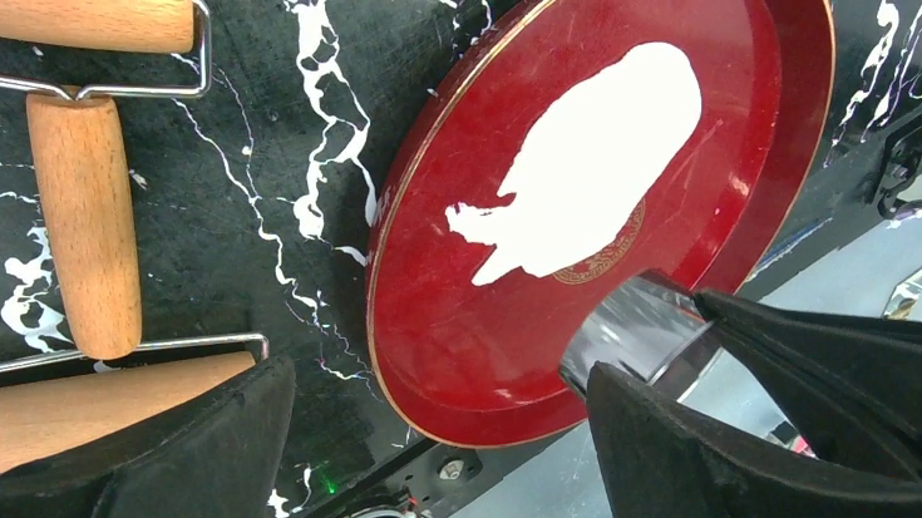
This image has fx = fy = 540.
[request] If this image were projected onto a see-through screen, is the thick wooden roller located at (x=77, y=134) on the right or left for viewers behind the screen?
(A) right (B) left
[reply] A
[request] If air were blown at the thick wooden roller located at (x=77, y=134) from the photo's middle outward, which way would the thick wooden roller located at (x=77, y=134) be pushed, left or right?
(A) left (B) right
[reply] A
